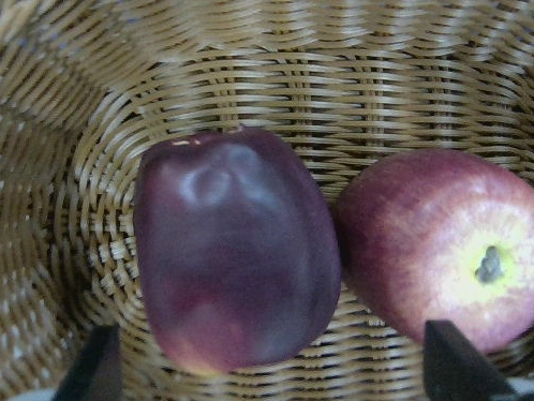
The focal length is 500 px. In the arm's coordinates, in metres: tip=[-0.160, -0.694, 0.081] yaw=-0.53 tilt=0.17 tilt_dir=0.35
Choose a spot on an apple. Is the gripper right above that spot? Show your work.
Apple: at (447, 237)
Going straight down, the gripper lands at: (268, 333)
Offset right in the picture ≈ 0.059 m
Offset up in the picture ≈ 0.029 m
Picture right, in the arm's axes = (cos(yaw), sin(yaw)) = (cos(-0.53), sin(-0.53)) = (0.863, -0.506)
Picture up, in the arm's axes = (-sin(yaw), cos(yaw)) = (0.506, 0.863)
Move = offset right · picture right + offset up · picture up = 0.059 · (0.863, -0.506) + 0.029 · (0.506, 0.863) = (0.066, -0.005) m
Goal = tip + move = (-0.160, -0.694) + (0.066, -0.005) = (-0.094, -0.699) m
Distance to move = √(0.066² + (-0.005)²) = 0.066 m
Lined up (within 0.02 m)? 0.066 ≥ 0.02, so no
